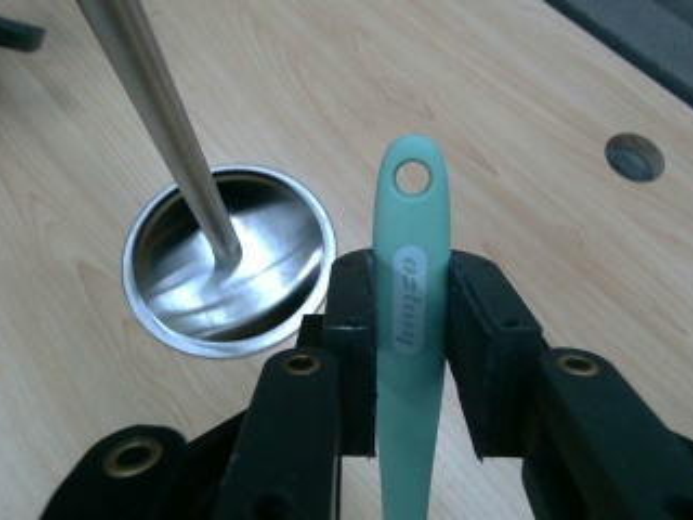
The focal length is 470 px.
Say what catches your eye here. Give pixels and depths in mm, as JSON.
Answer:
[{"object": "shallow round dish", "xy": [256, 295], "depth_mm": 321}, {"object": "mint-green spatula", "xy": [410, 326], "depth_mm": 104}]

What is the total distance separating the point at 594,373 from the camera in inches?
2.60

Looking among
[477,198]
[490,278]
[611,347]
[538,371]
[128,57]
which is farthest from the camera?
[477,198]

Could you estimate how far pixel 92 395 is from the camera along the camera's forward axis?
0.295 meters

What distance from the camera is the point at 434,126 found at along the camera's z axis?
0.386m

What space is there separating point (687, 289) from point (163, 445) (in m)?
0.381

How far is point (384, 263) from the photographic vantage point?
0.101 m

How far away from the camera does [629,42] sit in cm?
130.8

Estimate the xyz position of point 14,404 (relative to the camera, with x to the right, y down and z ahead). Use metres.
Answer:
(-0.200, 0.087, 0.292)

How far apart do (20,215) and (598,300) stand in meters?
0.416

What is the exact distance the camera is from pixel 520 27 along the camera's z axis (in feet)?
1.430

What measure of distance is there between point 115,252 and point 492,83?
333 mm

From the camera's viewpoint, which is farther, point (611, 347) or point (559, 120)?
point (559, 120)

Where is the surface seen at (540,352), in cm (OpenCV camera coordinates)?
(3.1, 1.5, 7.4)

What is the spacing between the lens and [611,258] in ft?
1.107

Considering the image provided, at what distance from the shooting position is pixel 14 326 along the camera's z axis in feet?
1.024

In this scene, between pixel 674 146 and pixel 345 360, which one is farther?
pixel 674 146

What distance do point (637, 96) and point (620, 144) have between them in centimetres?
5.9
